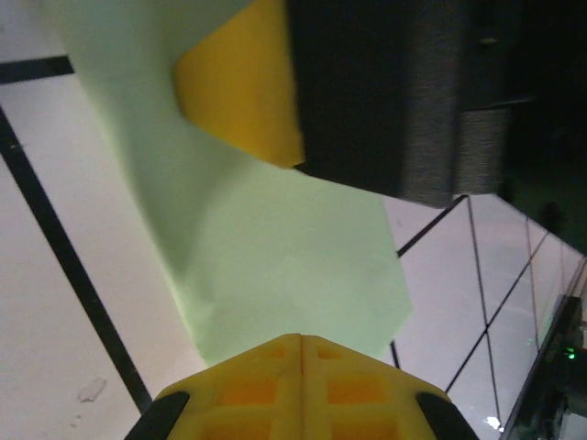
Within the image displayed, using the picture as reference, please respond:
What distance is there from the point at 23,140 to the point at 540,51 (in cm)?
10.5

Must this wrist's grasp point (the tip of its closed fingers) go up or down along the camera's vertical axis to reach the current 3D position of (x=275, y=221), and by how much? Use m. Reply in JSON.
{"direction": "up", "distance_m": 0.034}

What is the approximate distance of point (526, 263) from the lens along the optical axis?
301 millimetres

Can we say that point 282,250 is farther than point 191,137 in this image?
Yes

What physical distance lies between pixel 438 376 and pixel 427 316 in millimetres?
41

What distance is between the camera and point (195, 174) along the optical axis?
0.327ft

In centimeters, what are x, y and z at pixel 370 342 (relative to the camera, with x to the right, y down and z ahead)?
(3.4, 5.2, 15.8)

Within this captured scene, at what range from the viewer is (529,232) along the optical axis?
303 millimetres

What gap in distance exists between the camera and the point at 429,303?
19.2 centimetres

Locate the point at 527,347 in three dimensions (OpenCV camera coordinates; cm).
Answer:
(20.9, 11.1, 31.8)

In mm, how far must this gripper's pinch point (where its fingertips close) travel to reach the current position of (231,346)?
26

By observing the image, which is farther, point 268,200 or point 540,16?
point 268,200

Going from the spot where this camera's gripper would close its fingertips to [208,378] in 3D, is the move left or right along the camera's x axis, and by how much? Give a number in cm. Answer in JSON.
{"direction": "left", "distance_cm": 1.7}

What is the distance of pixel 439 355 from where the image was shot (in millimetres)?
202

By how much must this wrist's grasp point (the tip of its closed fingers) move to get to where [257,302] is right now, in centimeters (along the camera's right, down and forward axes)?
(-1.2, -0.9, 2.2)

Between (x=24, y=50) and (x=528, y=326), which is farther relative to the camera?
(x=528, y=326)

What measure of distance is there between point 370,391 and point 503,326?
0.827ft

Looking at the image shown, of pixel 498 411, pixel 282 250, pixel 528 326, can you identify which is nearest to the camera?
pixel 282 250

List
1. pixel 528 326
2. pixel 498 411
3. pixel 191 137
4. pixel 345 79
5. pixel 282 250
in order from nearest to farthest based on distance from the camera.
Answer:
pixel 345 79 → pixel 191 137 → pixel 282 250 → pixel 498 411 → pixel 528 326

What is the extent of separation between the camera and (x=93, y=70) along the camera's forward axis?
0.082 meters

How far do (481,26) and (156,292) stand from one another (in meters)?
0.095

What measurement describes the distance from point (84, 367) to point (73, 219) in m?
0.034

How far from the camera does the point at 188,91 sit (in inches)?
3.52

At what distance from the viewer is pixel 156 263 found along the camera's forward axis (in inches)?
3.69

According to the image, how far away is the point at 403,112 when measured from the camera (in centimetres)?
6.5

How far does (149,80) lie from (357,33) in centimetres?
5.5

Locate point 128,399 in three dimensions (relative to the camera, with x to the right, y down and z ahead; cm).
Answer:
(-4.1, 4.5, 9.0)
